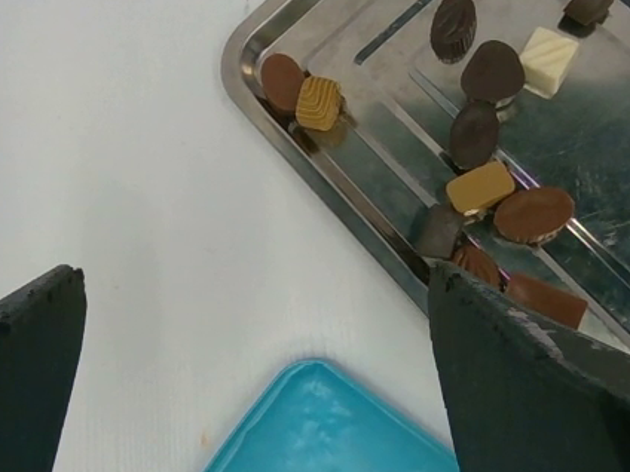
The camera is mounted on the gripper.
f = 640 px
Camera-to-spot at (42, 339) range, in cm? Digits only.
11.6
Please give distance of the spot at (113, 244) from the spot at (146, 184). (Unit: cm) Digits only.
4.1
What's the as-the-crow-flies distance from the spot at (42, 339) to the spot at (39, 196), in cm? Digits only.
31.3
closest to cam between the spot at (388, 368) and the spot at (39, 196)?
spot at (388, 368)
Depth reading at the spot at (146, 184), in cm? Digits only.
38.5
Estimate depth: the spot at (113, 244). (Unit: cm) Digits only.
38.3
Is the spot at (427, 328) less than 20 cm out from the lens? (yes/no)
no
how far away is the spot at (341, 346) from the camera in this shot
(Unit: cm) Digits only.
34.6
